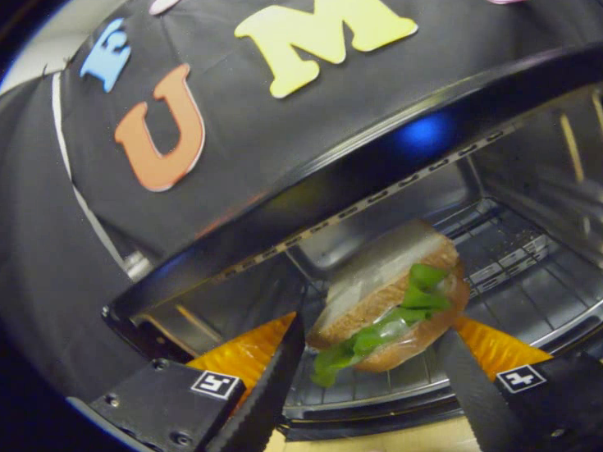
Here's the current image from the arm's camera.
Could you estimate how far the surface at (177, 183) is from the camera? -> 610 millimeters
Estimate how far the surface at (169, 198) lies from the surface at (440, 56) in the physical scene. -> 735 millimeters
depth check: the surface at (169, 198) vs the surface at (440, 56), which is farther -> the surface at (169, 198)
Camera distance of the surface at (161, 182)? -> 623 millimeters
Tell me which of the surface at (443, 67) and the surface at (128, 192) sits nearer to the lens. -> the surface at (443, 67)
